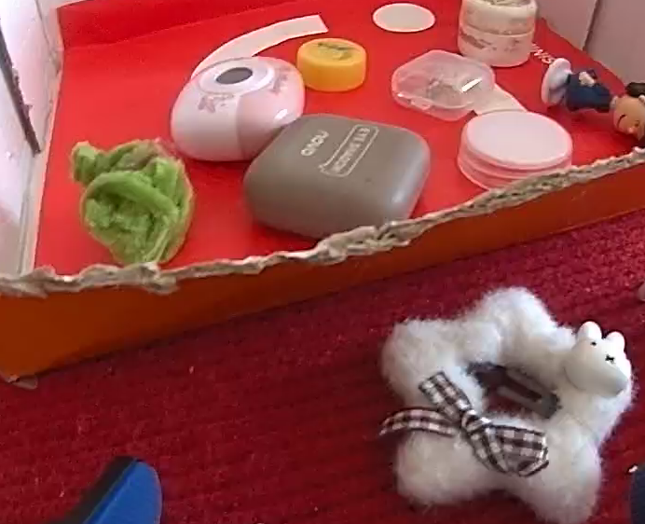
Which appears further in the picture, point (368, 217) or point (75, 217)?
point (75, 217)

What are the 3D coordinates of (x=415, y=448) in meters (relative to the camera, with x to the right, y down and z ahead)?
(0.020, 0.041, 0.118)

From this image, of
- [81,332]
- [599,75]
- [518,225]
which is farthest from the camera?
[599,75]

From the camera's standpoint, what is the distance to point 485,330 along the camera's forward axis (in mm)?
136

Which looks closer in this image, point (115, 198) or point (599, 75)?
point (115, 198)

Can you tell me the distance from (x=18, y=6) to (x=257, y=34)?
12.2cm

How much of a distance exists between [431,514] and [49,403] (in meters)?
0.104

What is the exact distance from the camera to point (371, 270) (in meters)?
0.149

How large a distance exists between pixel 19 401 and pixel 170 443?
0.162 ft

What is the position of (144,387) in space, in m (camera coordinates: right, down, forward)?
(-0.048, 0.032, 0.144)

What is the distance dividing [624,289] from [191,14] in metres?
0.249

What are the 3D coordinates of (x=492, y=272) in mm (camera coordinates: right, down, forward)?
(51, 3, 166)

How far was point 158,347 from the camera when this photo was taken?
153mm

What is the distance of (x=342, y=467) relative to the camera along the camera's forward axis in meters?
0.127

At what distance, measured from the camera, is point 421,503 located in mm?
118

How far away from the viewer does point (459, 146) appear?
0.203 m

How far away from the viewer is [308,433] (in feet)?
0.439

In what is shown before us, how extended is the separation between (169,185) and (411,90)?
0.109 m

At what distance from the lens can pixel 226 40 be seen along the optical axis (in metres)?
0.273

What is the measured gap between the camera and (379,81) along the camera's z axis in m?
0.242

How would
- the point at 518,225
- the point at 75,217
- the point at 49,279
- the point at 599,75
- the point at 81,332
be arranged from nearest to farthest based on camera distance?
the point at 49,279, the point at 81,332, the point at 518,225, the point at 75,217, the point at 599,75

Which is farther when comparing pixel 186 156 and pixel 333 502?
pixel 186 156
